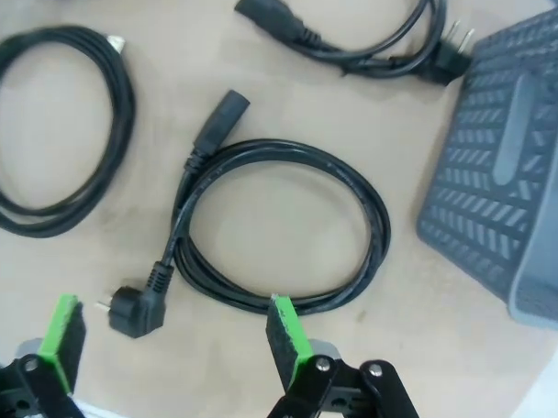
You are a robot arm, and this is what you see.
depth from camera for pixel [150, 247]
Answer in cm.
21.8
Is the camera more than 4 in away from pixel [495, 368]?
Yep
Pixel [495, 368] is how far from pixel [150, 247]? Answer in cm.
29.6
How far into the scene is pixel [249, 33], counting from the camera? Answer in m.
0.190
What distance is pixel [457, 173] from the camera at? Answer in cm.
17.3
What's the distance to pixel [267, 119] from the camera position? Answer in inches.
8.0
